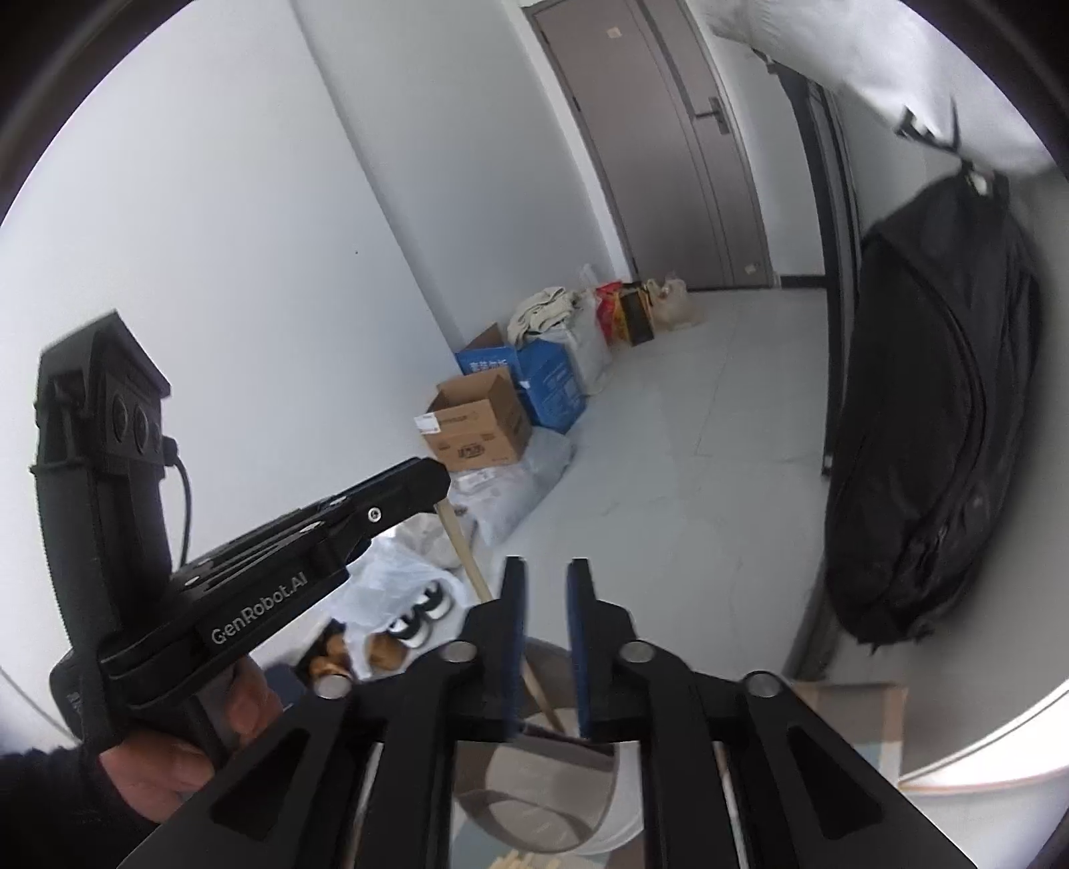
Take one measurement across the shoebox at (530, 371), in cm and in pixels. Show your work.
Actual size: about 46.0 cm
Opposite edges: (480, 334), (583, 410)
Size in pixels = sqrt((583 - 480)^2 + (410 - 334)^2) = 128 px
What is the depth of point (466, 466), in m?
1.21
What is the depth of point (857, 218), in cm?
70.8
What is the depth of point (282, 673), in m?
0.80
